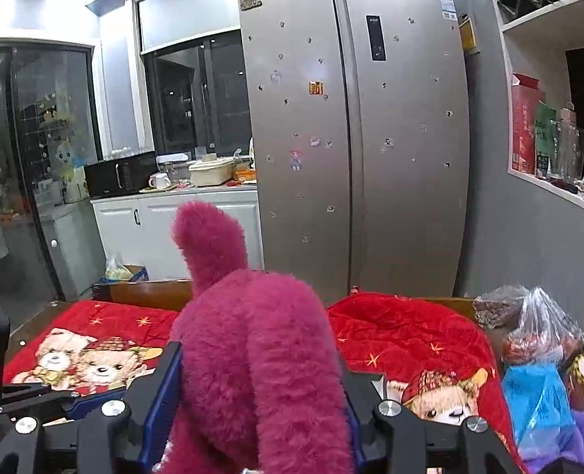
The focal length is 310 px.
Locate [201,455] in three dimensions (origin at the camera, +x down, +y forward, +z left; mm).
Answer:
(80, 90, 31)

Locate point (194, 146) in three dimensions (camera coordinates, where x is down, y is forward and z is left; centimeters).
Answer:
(-69.5, 218.6, 71.3)

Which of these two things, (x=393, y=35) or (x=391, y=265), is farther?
(x=391, y=265)

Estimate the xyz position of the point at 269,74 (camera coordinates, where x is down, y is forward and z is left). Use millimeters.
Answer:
(-644, 1107, 69)

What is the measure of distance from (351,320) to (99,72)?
255.8 centimetres

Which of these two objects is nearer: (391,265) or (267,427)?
(267,427)

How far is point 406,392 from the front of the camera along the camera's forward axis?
1.242ft

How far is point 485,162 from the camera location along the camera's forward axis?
1.038m

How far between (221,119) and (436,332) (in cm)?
203.1

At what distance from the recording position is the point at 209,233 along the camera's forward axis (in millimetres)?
129

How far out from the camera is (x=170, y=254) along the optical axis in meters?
1.942

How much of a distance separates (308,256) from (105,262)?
1793 millimetres

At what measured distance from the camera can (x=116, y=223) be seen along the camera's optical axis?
192.1 centimetres

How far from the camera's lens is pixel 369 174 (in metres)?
1.190

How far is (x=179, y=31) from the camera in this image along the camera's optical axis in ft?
5.887

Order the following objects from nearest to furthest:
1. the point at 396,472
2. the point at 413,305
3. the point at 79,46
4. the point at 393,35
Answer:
the point at 396,472
the point at 413,305
the point at 393,35
the point at 79,46

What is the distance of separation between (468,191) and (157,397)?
4.638ft

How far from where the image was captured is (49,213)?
163.5cm

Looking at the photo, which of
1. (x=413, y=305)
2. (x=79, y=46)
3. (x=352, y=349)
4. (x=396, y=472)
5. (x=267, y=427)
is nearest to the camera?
(x=396, y=472)

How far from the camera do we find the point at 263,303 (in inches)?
3.98

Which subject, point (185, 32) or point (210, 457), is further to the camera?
point (185, 32)

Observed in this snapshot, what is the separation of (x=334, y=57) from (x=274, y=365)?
1224 mm

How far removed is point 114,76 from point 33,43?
2.540ft
